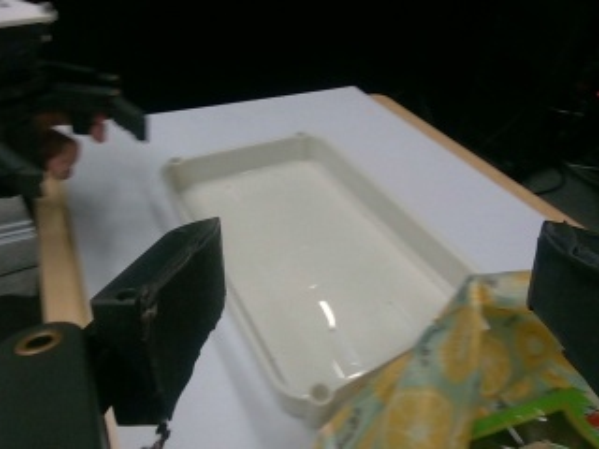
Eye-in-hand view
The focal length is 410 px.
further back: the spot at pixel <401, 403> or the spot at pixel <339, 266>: The spot at pixel <339, 266>.
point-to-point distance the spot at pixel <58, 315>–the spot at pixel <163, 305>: 334 millimeters.
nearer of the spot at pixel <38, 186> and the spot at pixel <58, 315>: The spot at pixel <38, 186>.
